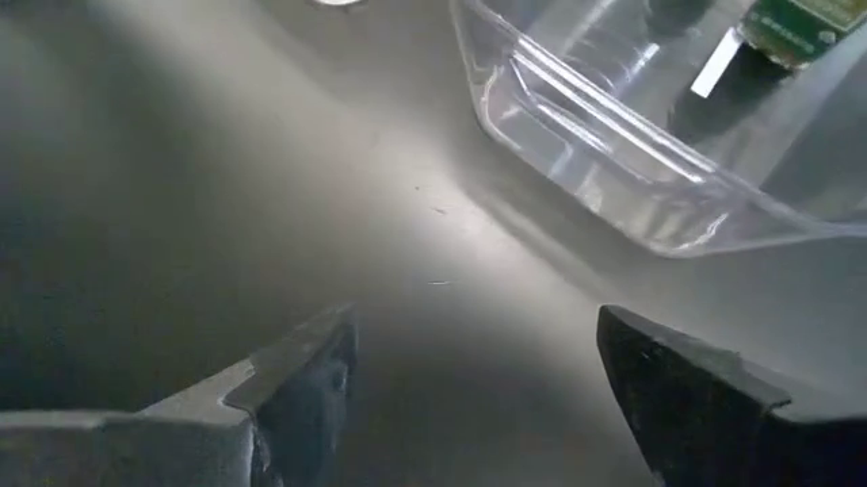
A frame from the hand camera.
Work out where to send the fingers, relative to themselves, to reach the green-lidded jar. Measure in cm. No need to be exact. Positive means right and up and forward. Answer: [16, 8, 14]
